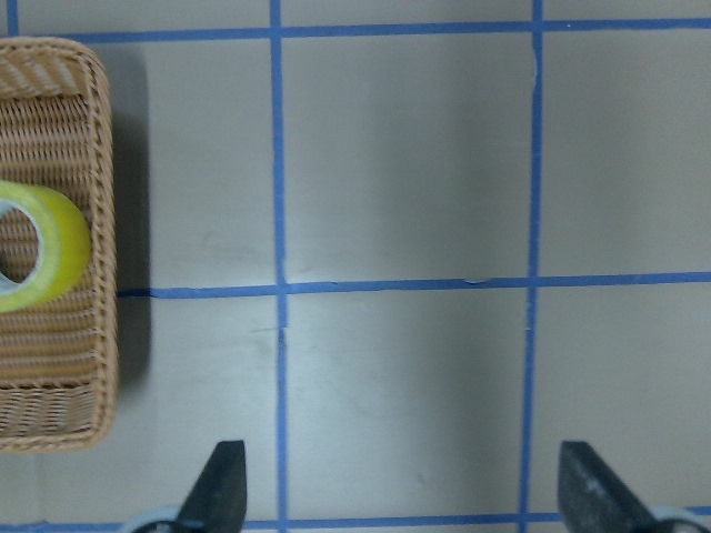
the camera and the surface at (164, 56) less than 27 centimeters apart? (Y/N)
N
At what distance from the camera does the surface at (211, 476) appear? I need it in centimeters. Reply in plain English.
The surface at (211, 476) is at a depth of 12.4 centimeters.
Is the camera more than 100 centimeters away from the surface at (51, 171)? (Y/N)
N
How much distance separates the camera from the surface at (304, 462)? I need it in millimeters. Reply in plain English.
The distance between the lens and the surface at (304, 462) is 508 millimeters.
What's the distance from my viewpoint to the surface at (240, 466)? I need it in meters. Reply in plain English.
In camera coordinates, the surface at (240, 466) has a depth of 0.139 meters.
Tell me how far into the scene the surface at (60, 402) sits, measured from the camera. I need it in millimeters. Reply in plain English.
The estimated depth of the surface at (60, 402) from the camera is 476 millimeters.
